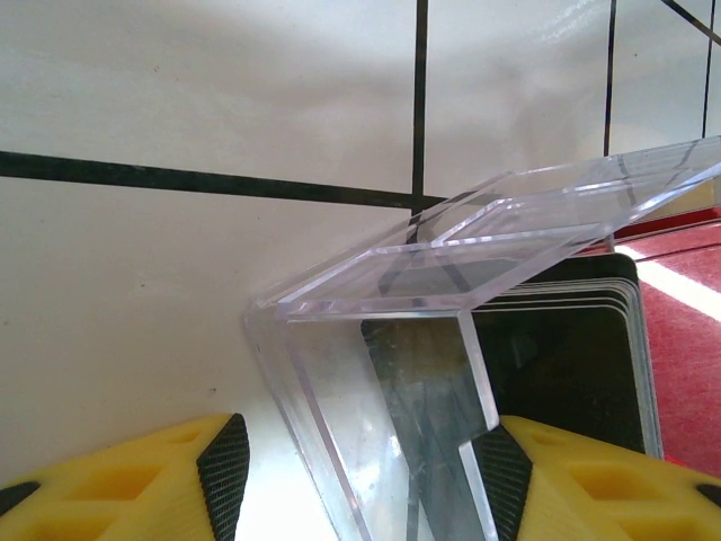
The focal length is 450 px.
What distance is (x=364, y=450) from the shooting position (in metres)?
0.116

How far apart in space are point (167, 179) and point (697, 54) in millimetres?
263

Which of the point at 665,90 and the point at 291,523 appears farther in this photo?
the point at 665,90

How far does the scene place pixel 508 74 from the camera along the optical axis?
13.9 centimetres

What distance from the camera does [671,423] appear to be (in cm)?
9.7

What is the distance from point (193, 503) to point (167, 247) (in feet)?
0.149

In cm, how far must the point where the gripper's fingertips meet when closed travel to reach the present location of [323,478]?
2.5

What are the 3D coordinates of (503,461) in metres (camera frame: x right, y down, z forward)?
(0.026, 0.034, 0.081)

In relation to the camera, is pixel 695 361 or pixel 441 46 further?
pixel 441 46

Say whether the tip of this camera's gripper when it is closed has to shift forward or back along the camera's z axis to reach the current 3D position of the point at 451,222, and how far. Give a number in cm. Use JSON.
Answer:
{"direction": "forward", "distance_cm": 2.9}

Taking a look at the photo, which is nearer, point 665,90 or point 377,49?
point 377,49

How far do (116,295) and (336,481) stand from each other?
2.72 inches

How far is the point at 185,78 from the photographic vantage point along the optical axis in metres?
0.085

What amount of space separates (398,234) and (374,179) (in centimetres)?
1.6

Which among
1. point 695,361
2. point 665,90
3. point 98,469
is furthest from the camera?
point 665,90

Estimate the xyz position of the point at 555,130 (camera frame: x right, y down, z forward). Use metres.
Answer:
(0.070, -0.050, 0.156)

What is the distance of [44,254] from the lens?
0.075 meters

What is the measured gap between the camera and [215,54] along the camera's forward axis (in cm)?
8.8

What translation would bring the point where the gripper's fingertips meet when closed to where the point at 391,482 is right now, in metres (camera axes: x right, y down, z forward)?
(0.008, 0.024, 0.029)

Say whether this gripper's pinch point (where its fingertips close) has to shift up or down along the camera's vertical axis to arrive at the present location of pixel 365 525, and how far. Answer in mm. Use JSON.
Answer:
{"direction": "down", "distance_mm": 33}

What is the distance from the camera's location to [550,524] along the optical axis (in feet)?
0.205

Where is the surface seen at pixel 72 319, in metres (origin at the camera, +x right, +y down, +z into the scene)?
(-0.050, 0.008, 0.077)

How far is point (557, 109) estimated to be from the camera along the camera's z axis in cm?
15.6

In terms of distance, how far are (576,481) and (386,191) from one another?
76 mm

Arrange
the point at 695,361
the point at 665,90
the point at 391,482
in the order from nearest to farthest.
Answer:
the point at 695,361
the point at 391,482
the point at 665,90

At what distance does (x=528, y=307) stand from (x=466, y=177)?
0.060m

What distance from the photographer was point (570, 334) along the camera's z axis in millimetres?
80
